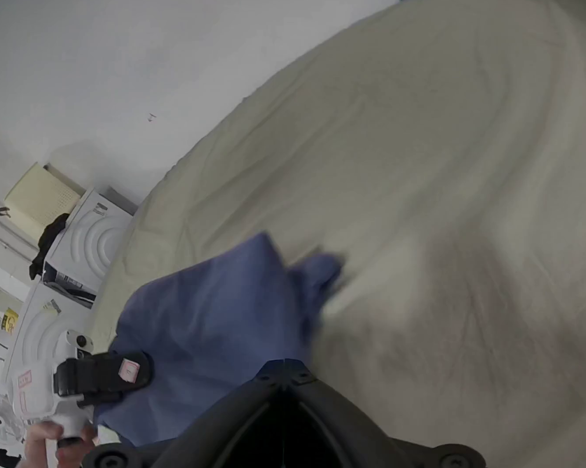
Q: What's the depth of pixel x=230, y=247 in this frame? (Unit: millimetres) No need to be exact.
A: 277 millimetres
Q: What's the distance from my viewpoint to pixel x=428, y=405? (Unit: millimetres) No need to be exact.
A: 87 millimetres
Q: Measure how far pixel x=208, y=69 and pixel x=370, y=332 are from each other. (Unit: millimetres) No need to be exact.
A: 1153 millimetres
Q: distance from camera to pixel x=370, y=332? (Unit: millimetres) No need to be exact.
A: 128 millimetres
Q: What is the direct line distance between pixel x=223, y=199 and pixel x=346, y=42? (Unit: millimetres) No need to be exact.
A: 511 millimetres
